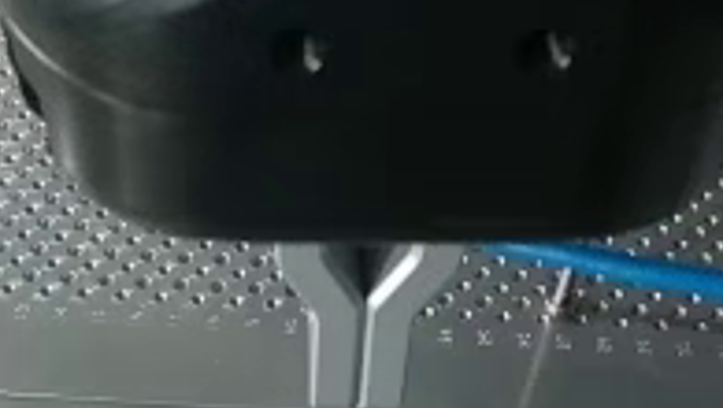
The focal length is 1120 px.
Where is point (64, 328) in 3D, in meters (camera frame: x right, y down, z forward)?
(-0.151, 0.063, 0.562)

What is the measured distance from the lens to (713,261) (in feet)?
2.07

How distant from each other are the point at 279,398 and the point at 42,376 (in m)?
0.12

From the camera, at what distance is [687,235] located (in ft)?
2.12

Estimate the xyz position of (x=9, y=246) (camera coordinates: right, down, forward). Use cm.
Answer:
(-19.1, 2.2, 60.0)

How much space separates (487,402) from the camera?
550 millimetres

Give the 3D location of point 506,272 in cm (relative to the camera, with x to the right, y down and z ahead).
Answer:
(7.8, 3.7, 61.4)

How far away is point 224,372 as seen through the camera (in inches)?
21.62

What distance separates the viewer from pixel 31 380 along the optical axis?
53.6 cm

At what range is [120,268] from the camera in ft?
1.96

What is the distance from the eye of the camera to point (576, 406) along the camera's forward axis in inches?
21.71

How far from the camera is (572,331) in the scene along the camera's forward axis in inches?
23.08

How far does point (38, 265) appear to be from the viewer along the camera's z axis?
0.59 meters
